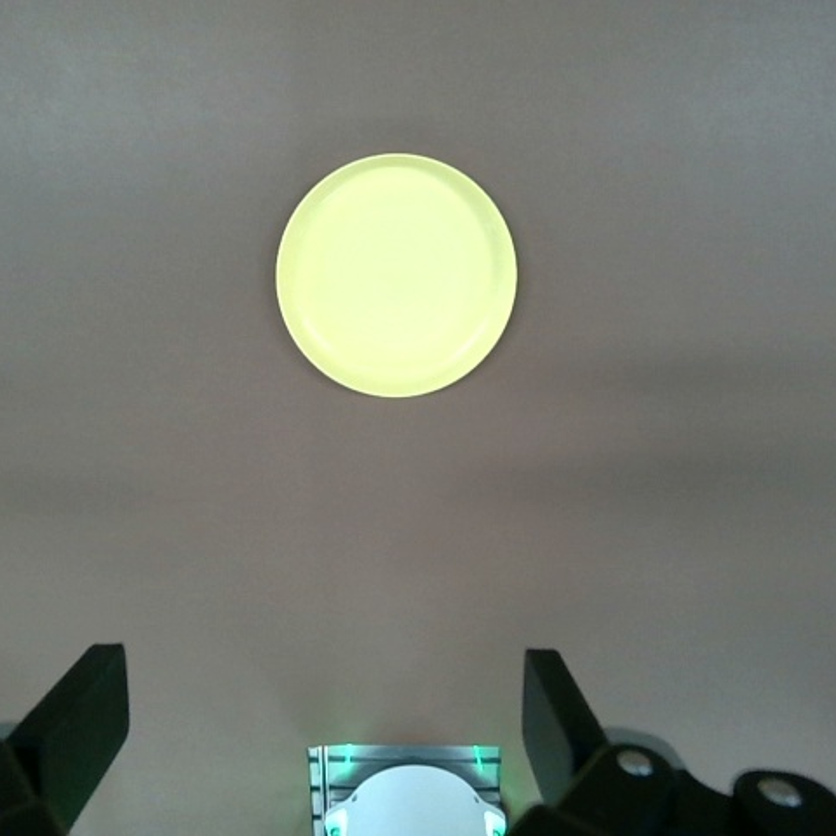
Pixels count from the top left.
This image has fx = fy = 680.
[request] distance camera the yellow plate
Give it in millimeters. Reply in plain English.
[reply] About 523 millimetres from the camera.
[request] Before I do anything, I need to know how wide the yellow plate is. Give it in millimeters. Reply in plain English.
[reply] Probably around 183 millimetres.
